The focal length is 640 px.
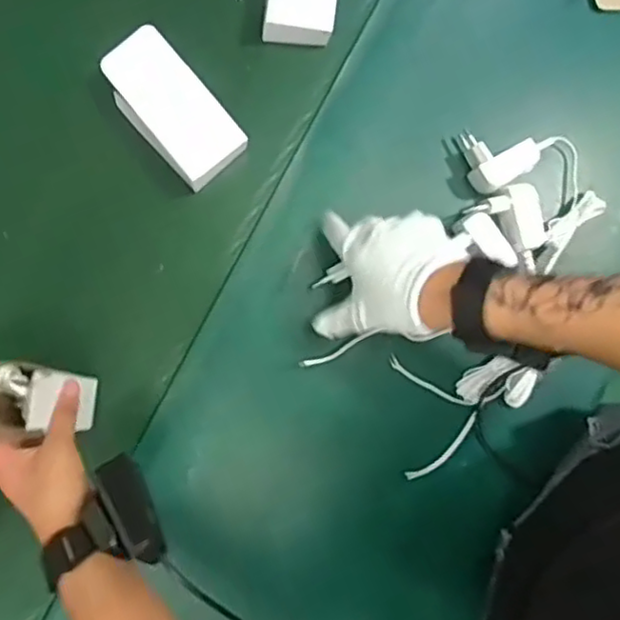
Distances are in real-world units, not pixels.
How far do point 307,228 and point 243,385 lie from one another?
0.504 feet

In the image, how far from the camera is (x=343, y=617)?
23.17 inches

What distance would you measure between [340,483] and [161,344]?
0.652 feet

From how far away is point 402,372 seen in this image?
613 mm

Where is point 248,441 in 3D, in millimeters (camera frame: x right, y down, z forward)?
(-57, 112, 600)

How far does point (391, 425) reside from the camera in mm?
614

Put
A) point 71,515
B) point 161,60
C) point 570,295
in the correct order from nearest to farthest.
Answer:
point 570,295
point 71,515
point 161,60

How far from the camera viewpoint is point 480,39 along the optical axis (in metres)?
0.632

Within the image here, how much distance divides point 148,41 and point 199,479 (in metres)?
0.391

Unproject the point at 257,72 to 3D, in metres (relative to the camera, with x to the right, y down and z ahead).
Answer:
(-0.050, -0.230, 0.595)

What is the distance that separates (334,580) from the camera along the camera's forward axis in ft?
1.949

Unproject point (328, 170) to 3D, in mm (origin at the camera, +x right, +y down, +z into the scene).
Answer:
(17, -133, 602)

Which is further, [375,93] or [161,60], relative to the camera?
[375,93]

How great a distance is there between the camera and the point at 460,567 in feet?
1.995

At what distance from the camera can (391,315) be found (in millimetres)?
509

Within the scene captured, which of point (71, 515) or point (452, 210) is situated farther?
point (452, 210)

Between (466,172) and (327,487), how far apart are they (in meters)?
0.312

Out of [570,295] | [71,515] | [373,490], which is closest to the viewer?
[570,295]

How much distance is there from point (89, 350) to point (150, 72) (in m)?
0.258

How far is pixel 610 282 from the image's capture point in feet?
1.377

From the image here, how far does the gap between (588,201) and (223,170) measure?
341 millimetres

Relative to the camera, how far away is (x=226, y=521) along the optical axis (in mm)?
588

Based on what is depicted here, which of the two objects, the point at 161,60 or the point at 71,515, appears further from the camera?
the point at 161,60
